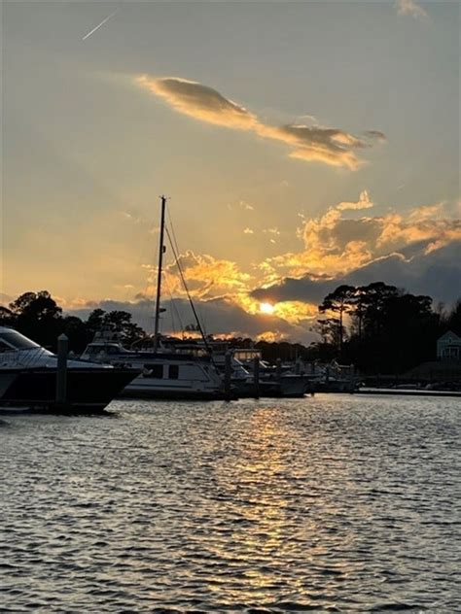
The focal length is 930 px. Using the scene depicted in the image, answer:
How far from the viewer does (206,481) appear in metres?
22.9

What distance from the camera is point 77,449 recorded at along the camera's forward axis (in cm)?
2930

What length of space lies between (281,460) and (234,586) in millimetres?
16105

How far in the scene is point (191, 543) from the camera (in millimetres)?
15484

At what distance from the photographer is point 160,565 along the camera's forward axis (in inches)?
546

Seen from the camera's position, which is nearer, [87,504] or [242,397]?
[87,504]

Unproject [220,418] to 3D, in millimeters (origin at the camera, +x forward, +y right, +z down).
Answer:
(49094, -541, 5895)

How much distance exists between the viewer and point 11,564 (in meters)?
13.6

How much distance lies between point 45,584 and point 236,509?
22.4 feet

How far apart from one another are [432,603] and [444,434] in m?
32.1

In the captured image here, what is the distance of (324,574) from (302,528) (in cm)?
339

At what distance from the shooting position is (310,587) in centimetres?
1285

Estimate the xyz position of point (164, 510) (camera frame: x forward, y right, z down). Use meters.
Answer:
(18.44, -1.31, 4.05)

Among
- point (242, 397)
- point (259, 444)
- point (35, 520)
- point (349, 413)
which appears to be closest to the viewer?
point (35, 520)

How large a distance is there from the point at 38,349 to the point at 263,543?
1293 inches

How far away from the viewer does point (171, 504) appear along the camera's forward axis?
62.8 ft

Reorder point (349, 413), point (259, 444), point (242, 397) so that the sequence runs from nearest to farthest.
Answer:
1. point (259, 444)
2. point (349, 413)
3. point (242, 397)

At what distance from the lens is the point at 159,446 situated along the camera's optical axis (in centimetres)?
3189

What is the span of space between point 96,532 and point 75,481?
615 cm

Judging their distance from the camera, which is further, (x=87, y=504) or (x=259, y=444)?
(x=259, y=444)

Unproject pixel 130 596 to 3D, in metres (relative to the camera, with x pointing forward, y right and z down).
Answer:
(12.17, -1.31, 3.80)

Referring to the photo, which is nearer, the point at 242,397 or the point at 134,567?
the point at 134,567

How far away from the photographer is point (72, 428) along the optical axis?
36750mm
